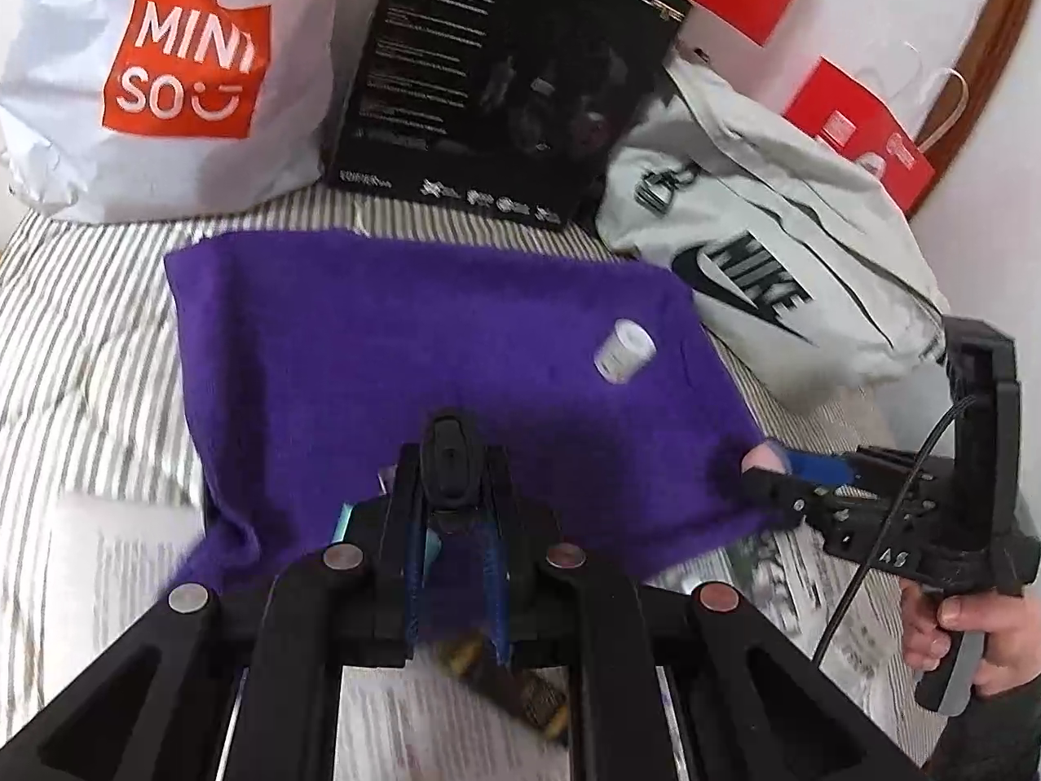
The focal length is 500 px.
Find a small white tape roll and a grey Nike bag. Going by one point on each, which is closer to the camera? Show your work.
Small white tape roll: pixel (627, 349), depth ≈ 30.4 cm
Grey Nike bag: pixel (794, 253), depth ≈ 33.6 cm
Comparison: 30.4 < 33.6
Closer to the camera: small white tape roll
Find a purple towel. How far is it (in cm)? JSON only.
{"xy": [319, 345], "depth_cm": 26.6}
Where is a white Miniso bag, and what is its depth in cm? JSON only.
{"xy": [165, 84], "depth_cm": 19.8}
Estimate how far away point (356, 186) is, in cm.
36.7
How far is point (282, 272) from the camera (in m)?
0.27
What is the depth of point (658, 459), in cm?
29.0
